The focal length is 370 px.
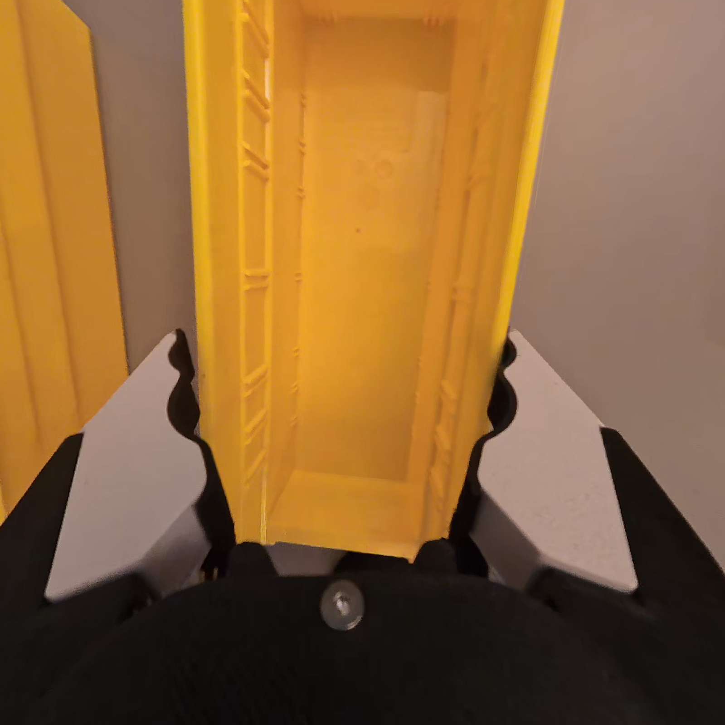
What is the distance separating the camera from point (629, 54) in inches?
7.29

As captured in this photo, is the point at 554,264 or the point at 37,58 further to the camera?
the point at 554,264

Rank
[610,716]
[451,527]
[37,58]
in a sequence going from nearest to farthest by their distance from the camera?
[610,716], [451,527], [37,58]

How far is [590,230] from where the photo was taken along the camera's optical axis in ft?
0.68

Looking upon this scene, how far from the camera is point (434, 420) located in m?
0.19

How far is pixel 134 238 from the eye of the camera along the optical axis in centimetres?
21.6

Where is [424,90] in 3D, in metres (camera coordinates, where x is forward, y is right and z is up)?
(0.187, 0.032, 0.142)

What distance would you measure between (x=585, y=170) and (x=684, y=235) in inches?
2.62

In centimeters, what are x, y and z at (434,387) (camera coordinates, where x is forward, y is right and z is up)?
(19.5, 3.7, -1.3)

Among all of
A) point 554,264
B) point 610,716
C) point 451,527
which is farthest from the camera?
point 554,264

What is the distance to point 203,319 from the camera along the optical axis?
125 mm

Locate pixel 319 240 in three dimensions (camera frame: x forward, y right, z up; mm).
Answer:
(210, -26, 71)

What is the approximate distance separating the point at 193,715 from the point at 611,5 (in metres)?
0.29

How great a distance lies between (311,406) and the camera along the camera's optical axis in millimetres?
238

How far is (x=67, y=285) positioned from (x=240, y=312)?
3.98 inches

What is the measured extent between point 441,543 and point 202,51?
0.472ft

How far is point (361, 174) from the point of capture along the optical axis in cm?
20.0

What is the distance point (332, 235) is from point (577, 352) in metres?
0.16

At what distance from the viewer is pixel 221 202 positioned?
123 millimetres

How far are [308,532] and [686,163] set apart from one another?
284 millimetres

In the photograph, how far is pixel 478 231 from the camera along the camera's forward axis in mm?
140

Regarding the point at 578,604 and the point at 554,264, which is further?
the point at 554,264
